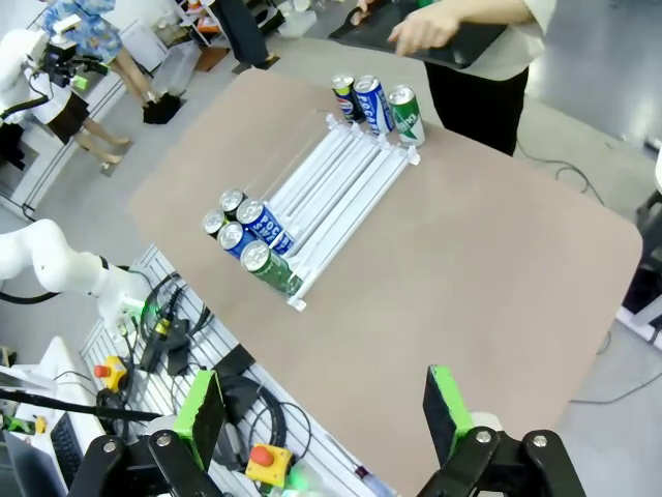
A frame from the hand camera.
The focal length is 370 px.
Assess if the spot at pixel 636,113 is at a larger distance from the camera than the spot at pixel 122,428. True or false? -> True.
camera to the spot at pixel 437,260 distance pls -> 63.1 centimeters.
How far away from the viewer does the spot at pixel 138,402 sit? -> 91.0 centimeters.
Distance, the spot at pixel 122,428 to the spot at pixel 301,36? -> 289.5 centimeters.
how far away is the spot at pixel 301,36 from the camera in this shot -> 265.8 centimeters.
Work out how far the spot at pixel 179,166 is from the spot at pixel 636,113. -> 221.4 centimeters.
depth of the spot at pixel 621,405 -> 107.5 centimeters.
